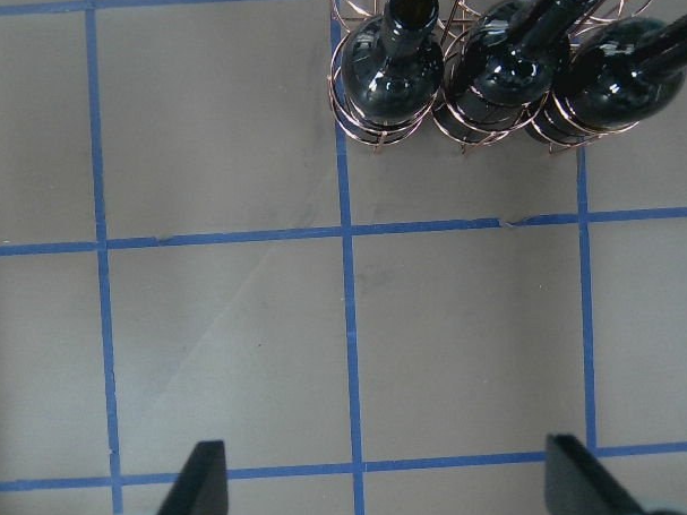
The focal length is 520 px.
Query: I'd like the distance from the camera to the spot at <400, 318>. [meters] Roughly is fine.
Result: 0.53
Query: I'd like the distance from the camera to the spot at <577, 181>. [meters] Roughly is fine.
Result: 0.52
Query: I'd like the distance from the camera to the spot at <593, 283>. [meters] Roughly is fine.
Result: 0.53
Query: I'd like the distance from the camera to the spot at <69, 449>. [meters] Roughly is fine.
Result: 0.54
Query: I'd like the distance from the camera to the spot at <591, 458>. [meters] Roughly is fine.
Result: 0.13
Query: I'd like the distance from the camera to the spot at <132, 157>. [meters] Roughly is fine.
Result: 0.52
